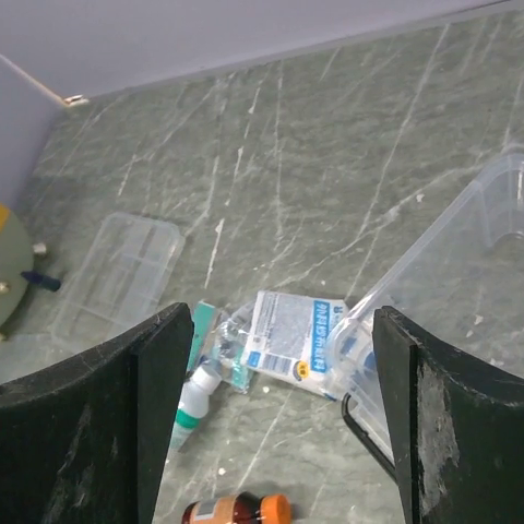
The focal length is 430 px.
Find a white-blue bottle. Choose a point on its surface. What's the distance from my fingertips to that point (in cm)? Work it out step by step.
Where the fingertips would meet: pixel (289, 307), depth ≈ 14.9 cm
White-blue bottle: pixel (194, 403), depth ≈ 45.3 cm
Forward = object depth − fingertip depth = 45.3 − 14.9 = 30.4 cm
Right of the fingertips ≈ -10.7 cm
Down from the fingertips ≈ 13.6 cm
Distance = √(forward² + right² + down²) = √(30.4² + (-10.7)² + 13.6²) = 35.0 cm
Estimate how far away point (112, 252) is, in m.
0.651
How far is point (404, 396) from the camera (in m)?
0.102
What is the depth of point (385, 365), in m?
0.123
